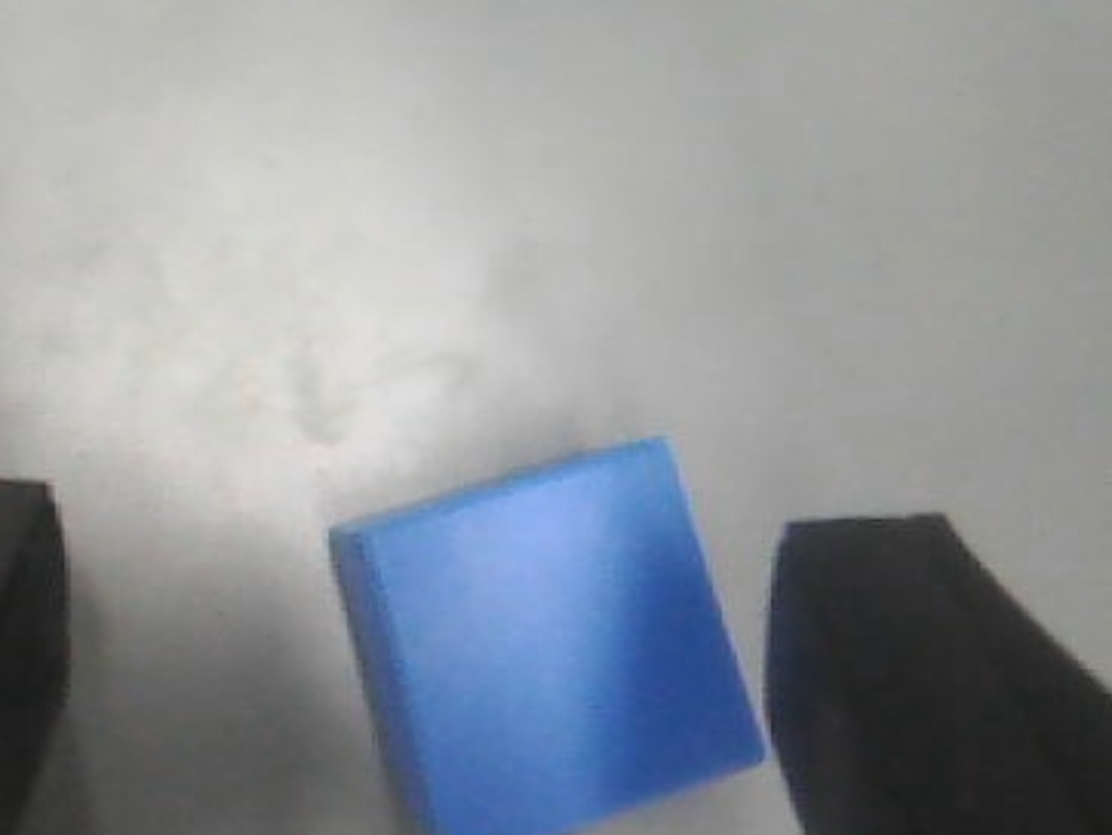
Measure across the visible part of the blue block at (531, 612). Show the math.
Physical size ≈ 3.5 cm
Edge pixels: (491, 487), (597, 817)
Apparent size = √((597 − 491)² + (817 − 487)²) = 347 px
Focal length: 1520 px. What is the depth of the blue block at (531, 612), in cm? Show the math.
Distance = focal length × physical size ÷ apparent size = 1520 × 3.5 ÷ 347 = 15.3 cm
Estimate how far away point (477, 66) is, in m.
0.210
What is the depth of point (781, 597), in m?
0.114
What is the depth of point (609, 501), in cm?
16.0
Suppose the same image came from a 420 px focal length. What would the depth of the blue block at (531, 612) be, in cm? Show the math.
Distance = focal length × physical size ÷ apparent size = 420 × 3.5 ÷ 347 = 4.2 cm
